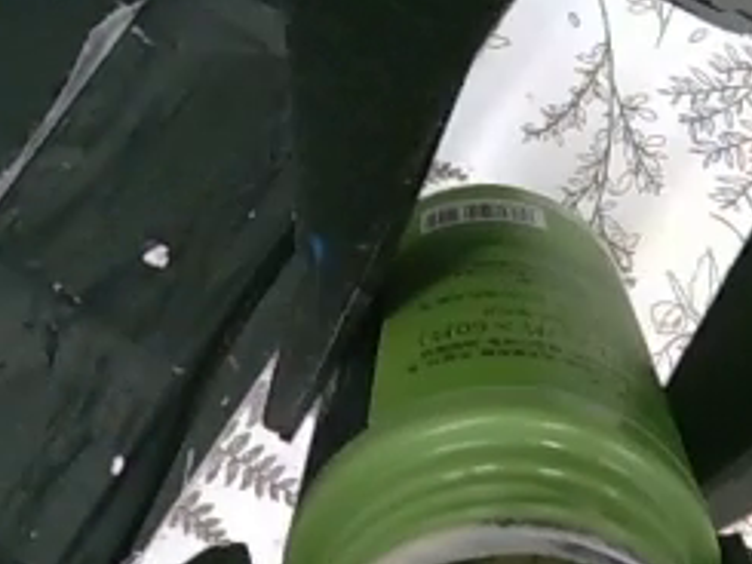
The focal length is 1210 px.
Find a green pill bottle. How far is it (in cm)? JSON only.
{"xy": [504, 550], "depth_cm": 11.7}
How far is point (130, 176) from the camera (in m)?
0.297
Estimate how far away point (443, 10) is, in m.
0.097
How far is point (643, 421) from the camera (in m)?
0.136
